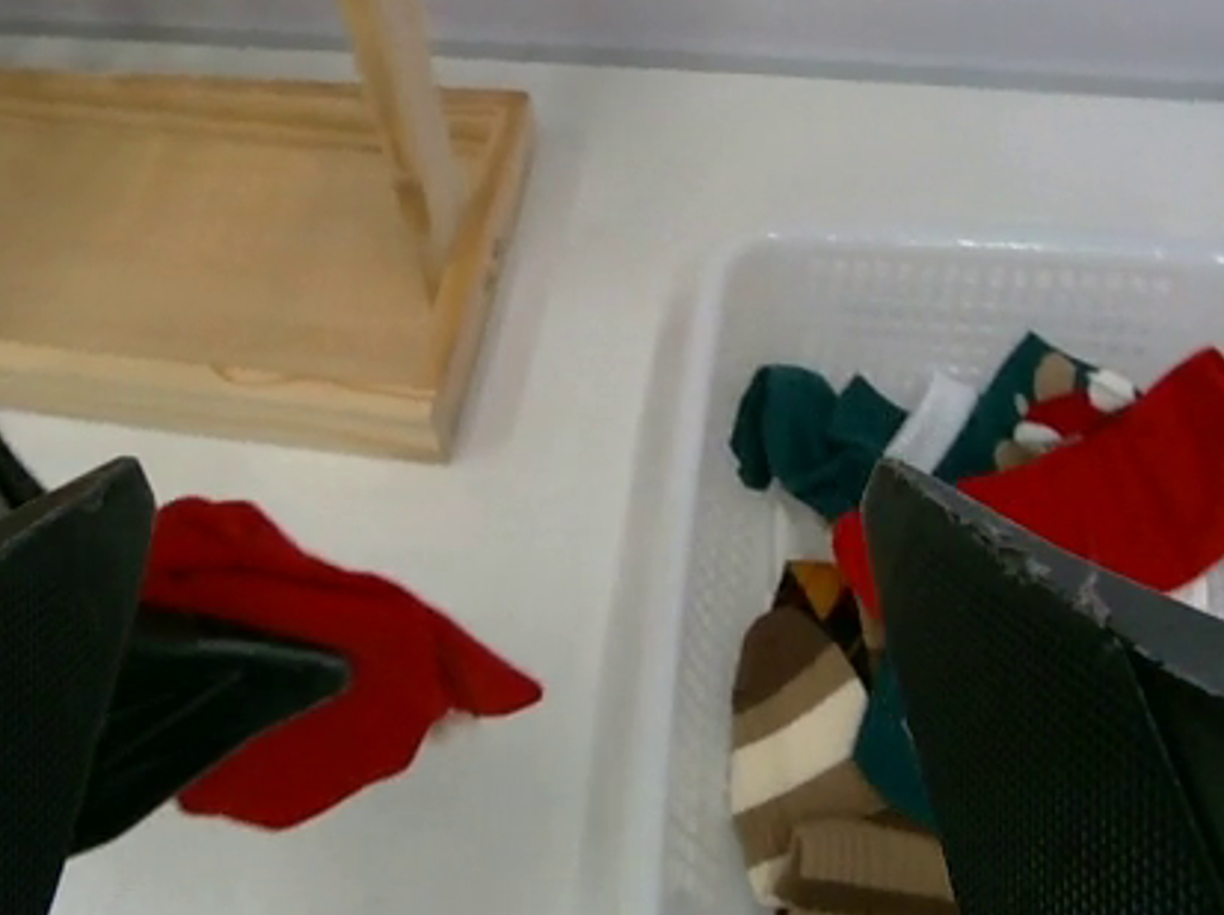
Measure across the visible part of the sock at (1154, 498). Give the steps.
Physical span ≈ 7.8 cm
Opposite edges: (1110, 418), (1198, 577)
Span in the image = √((1198 − 1110)² + (577 − 418)²) = 182 px
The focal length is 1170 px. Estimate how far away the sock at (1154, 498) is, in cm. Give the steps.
Distance = focal length × physical span ÷ span in the image = 1170 × 7.8 ÷ 182 = 50.1 cm
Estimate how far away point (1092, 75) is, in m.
0.752
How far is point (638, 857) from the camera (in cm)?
40.3
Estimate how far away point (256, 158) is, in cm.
77.9
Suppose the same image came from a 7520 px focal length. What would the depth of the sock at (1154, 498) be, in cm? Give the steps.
Distance = focal length × physical span ÷ span in the image = 7520 × 7.8 ÷ 182 = 322.3 cm
